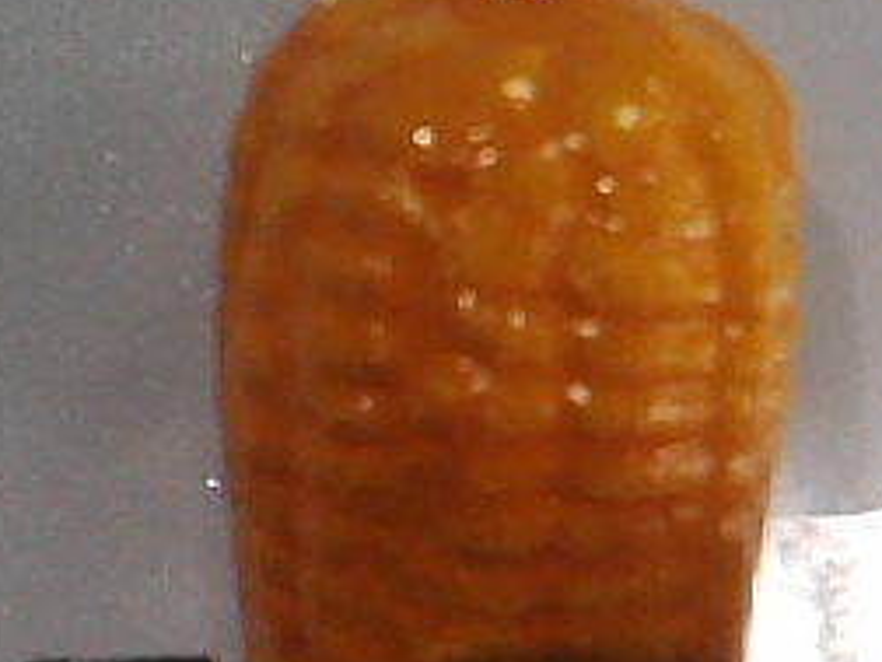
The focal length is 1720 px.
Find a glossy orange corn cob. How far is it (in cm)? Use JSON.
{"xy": [509, 211], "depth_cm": 11.1}
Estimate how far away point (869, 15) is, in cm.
15.2
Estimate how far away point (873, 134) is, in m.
0.15
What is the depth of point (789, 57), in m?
0.15
